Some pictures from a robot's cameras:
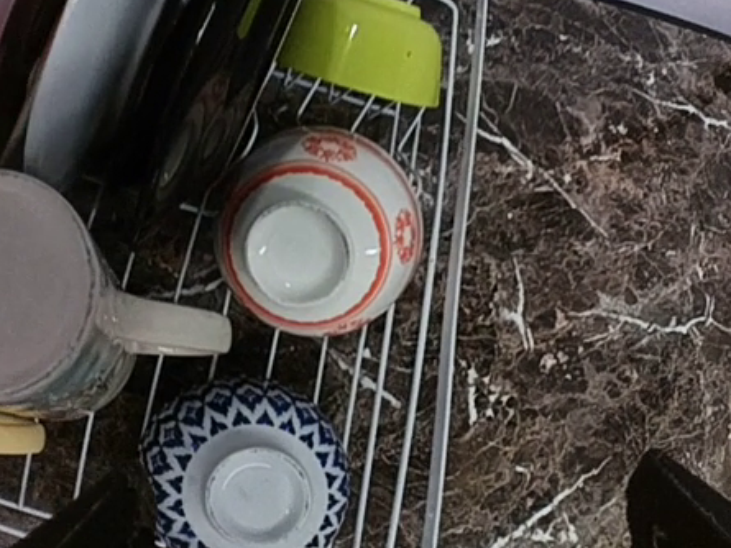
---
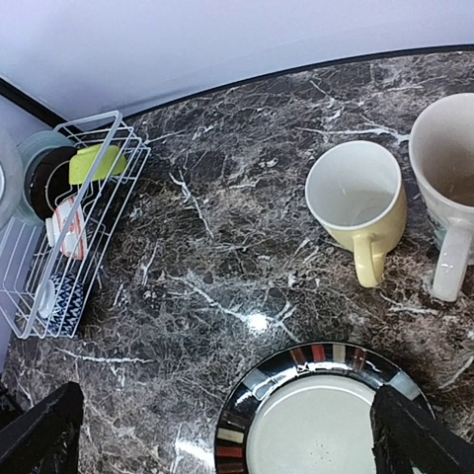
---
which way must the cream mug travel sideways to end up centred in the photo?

left

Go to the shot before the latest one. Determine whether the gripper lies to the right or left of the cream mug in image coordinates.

right

